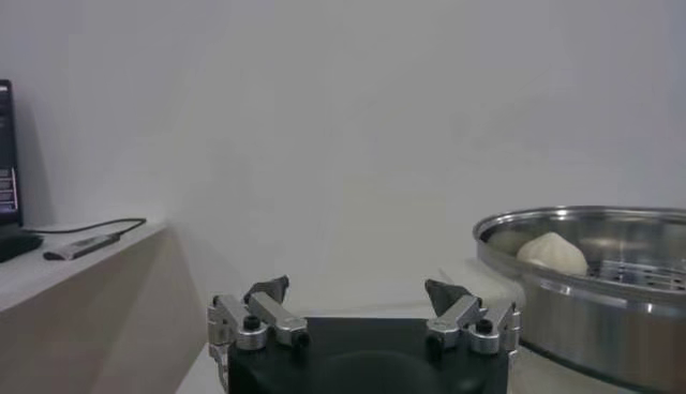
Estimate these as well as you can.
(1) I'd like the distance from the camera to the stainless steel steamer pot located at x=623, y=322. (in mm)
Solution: About 236 mm
